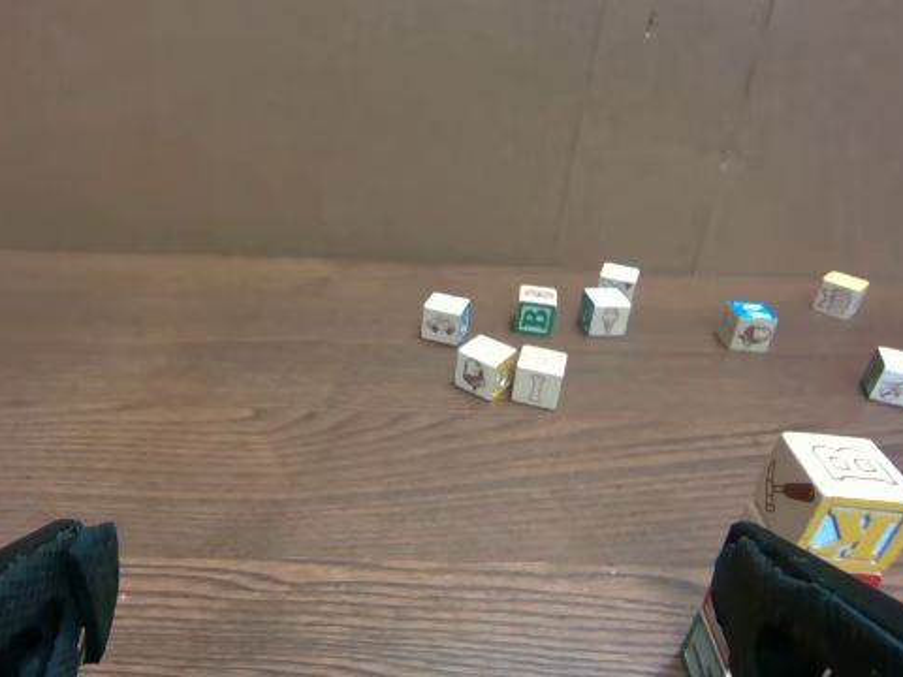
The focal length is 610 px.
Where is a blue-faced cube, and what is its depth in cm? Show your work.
Location: (749, 320)
Edge pixels: (746, 301), (746, 350)
Apparent span = 350 - 301 = 49 px
Real span ≈ 3.9 cm
Distance from the camera = focal length × real span / apparent span = 610 × 3.9 / 49 = 48.6 cm
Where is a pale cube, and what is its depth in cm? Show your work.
Location: (540, 363)
Edge pixels: (532, 406), (545, 349)
Apparent span = √((545 - 532)² + (406 - 349)²) = 58 px
Real span ≈ 3.9 cm
Distance from the camera = focal length × real span / apparent span = 610 × 3.9 / 58 = 41.0 cm
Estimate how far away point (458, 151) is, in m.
0.563
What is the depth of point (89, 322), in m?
0.493
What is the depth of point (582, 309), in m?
0.508
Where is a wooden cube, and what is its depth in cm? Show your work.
Location: (486, 363)
Edge pixels: (458, 356), (512, 378)
Apparent span = √((512 - 458)² + (378 - 356)²) = 58 px
Real span ≈ 3.9 cm
Distance from the camera = focal length × real span / apparent span = 610 × 3.9 / 58 = 41.0 cm
